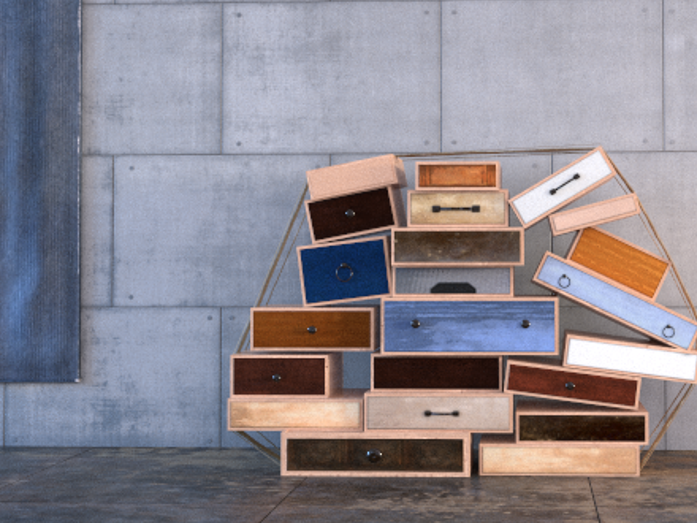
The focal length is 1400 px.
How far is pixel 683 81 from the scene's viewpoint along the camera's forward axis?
6.18 metres

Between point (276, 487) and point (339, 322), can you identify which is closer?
point (276, 487)

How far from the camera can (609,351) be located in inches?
216

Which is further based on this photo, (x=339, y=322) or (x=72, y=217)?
(x=72, y=217)

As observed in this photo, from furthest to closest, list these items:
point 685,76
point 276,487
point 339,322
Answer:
point 685,76, point 339,322, point 276,487

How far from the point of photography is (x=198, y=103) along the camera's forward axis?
6463 mm

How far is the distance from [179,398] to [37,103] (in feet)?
4.92

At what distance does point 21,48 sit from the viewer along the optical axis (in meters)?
6.53

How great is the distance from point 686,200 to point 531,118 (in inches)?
31.0

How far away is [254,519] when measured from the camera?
468 centimetres

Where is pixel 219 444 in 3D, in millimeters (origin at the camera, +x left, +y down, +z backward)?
(580, 829, -6456)

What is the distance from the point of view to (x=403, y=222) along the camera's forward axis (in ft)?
19.4

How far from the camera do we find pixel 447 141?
20.7 ft

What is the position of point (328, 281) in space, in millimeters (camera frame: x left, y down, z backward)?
(77, 79, -5702)

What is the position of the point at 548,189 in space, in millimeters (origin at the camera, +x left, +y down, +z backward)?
(-790, -284, -5483)

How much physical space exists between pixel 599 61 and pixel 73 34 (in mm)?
2406

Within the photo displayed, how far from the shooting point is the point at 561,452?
550 centimetres

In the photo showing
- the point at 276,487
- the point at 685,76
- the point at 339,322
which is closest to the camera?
the point at 276,487

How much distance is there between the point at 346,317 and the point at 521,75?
1.45 m

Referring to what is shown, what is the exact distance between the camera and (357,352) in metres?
6.37

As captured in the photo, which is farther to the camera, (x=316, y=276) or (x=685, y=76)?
(x=685, y=76)

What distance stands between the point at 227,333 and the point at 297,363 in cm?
81

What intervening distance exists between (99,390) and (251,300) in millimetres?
813
